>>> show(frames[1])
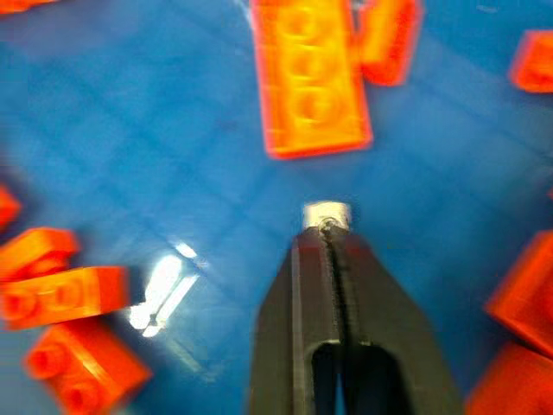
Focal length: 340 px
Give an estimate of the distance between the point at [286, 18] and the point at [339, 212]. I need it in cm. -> approx. 8 cm
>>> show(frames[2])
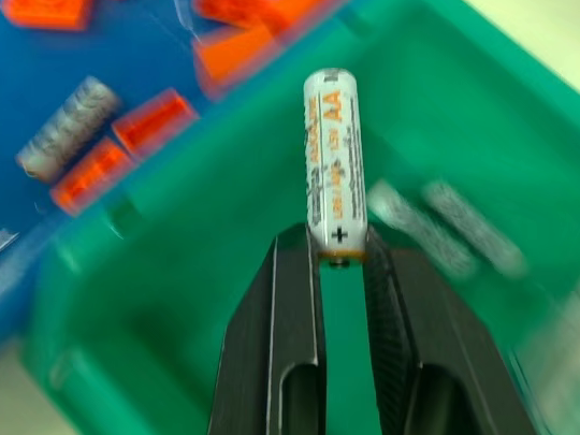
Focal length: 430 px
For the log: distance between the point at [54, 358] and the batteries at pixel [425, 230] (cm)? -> approx. 14 cm
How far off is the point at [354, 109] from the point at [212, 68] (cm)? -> approx. 8 cm
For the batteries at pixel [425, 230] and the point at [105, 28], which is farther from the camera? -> the point at [105, 28]
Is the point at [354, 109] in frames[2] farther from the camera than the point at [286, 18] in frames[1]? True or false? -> false
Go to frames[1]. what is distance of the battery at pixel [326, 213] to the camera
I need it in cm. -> approx. 12 cm
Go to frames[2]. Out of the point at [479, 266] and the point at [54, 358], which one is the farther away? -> the point at [479, 266]
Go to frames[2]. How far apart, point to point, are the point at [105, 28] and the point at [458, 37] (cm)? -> approx. 16 cm
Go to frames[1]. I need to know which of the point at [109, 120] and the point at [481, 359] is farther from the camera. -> the point at [109, 120]
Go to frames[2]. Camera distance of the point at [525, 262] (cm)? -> approx. 16 cm
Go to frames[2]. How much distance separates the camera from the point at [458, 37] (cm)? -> approx. 13 cm
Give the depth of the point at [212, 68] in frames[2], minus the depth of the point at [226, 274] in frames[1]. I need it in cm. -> 4 cm
